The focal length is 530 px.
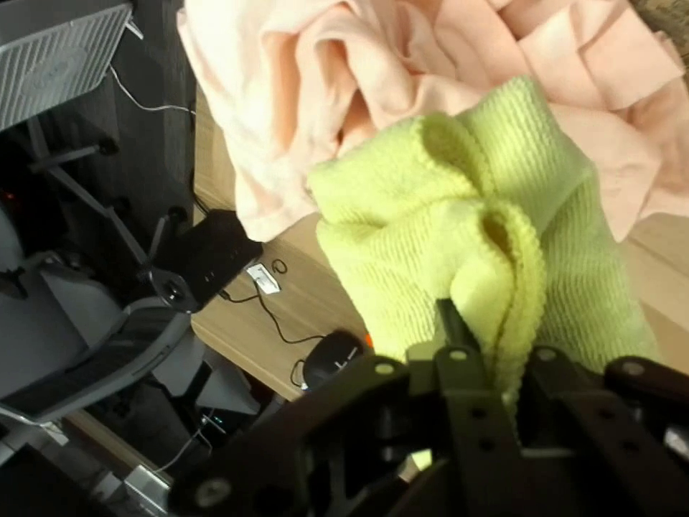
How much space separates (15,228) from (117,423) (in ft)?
4.58

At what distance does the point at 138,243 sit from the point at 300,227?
2198mm

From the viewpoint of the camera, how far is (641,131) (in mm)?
239

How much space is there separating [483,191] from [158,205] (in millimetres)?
2659

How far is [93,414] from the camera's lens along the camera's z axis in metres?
2.84

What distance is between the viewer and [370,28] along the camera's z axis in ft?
0.68

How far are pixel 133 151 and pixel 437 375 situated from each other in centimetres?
257.2

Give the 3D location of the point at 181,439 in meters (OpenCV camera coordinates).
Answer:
(-0.880, 0.979, 2.909)

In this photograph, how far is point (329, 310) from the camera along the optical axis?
3.161ft

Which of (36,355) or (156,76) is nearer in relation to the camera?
(156,76)

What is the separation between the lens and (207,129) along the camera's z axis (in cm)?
84.8

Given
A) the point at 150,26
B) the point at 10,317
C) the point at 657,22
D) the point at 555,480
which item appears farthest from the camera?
the point at 10,317

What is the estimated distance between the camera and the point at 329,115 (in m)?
0.24

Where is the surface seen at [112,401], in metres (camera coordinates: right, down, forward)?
(-1.367, 0.848, 3.202)

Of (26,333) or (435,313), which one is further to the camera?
(26,333)

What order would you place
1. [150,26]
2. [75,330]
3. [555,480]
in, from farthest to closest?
[75,330]
[150,26]
[555,480]

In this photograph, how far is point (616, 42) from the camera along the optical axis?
22.2 cm

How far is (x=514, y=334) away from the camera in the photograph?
0.12m

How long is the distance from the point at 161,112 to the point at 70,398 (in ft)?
3.72

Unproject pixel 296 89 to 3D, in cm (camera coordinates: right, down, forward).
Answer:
(-2.4, -8.5, 26.7)

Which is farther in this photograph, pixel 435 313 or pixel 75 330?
pixel 75 330

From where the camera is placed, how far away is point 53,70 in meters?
1.87

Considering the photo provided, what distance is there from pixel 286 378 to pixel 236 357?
151 millimetres
